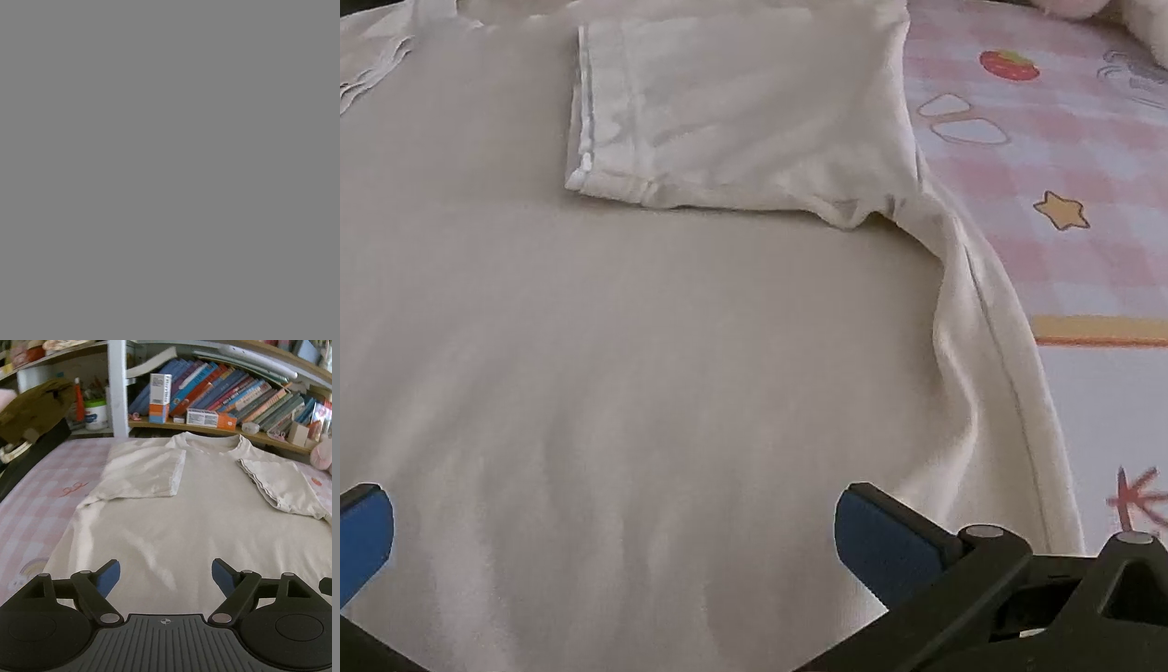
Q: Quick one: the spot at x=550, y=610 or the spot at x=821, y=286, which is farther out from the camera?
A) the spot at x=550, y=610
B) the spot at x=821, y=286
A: B) the spot at x=821, y=286
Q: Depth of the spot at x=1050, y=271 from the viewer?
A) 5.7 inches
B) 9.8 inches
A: B) 9.8 inches
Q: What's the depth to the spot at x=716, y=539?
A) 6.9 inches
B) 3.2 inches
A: A) 6.9 inches
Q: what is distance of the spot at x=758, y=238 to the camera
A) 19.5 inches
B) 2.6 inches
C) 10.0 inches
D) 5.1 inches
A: C) 10.0 inches
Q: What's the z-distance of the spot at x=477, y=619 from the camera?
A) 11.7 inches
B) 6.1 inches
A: B) 6.1 inches
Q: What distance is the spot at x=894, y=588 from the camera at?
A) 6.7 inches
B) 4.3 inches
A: B) 4.3 inches
